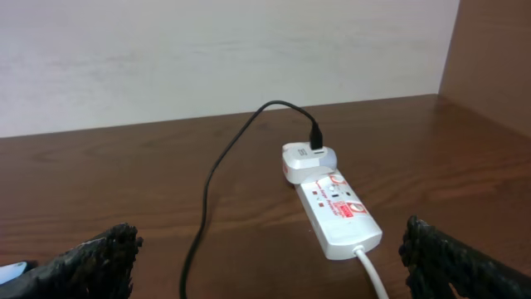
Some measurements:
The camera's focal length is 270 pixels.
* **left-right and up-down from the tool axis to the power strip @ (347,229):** right 8.7 centimetres, down 12.2 centimetres
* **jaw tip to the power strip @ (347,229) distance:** 21.1 centimetres
